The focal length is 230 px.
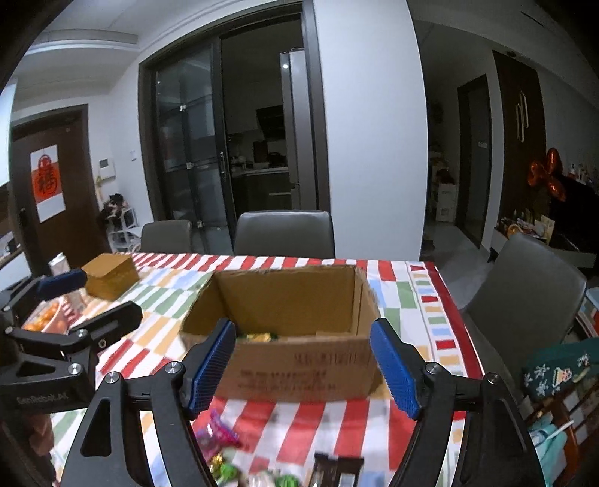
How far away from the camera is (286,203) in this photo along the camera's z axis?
3.473 meters

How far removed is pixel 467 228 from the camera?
261.8cm

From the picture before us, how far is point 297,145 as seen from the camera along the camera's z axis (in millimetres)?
1455

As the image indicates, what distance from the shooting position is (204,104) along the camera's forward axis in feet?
4.356

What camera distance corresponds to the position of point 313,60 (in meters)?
0.979

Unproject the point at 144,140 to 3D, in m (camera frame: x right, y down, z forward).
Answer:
(-1.349, -1.002, 1.434)

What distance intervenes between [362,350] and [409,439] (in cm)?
16.5

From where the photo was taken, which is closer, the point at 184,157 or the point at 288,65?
the point at 288,65

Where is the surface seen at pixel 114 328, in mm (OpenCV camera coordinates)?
(-102, 38, 90)

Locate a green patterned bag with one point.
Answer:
[558, 375]

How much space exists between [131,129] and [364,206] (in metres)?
2.088

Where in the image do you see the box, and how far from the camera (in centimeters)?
(292, 300), 37.1 centimeters

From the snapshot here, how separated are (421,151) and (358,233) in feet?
2.134

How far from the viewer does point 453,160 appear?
2.659 metres

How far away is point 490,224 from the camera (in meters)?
1.880

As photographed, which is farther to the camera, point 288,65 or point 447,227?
point 447,227

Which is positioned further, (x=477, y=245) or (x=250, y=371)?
(x=477, y=245)

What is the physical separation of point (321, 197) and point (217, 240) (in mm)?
994

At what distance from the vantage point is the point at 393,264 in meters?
0.632
